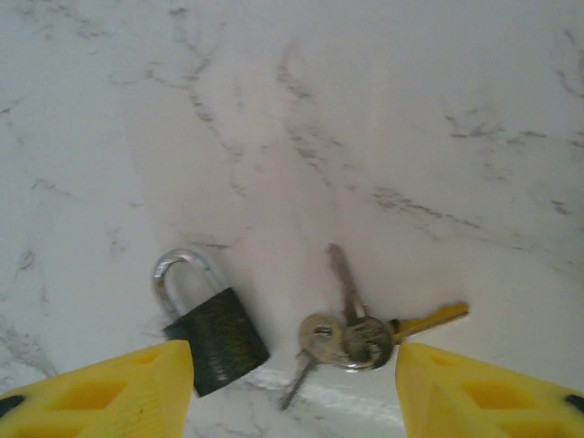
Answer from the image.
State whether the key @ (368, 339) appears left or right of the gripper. right
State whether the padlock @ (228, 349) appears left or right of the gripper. left
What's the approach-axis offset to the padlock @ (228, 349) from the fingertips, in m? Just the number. 0.021
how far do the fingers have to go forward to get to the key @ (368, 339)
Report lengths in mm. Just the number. 15
